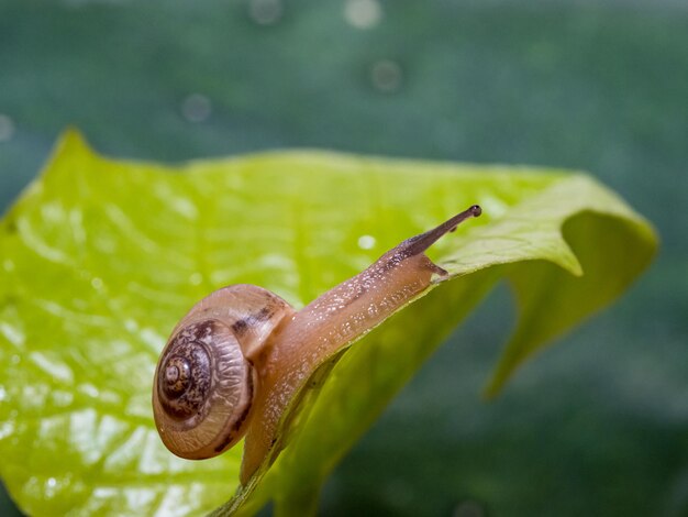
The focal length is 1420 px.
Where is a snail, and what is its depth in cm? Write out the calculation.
Location: (272, 352)
Edges: (157, 427), (480, 211)
Size in the image = √((480 - 157)² + (427 - 211)²) = 389 px
True size ≈ 3.2 cm
Depth = focal length · true size / size in the image = 1420 · 3.2 / 389 = 11.7 cm
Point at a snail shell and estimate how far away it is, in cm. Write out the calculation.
Location: (214, 370)
Edges: (175, 453), (252, 286)
Size in the image = √((252 - 175)² + (453 - 286)²) = 184 px
True size ≈ 1.5 cm
Depth = focal length · true size / size in the image = 1420 · 1.5 / 184 = 11.6 cm
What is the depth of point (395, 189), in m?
0.147
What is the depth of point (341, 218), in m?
0.145
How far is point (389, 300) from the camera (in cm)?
11.8
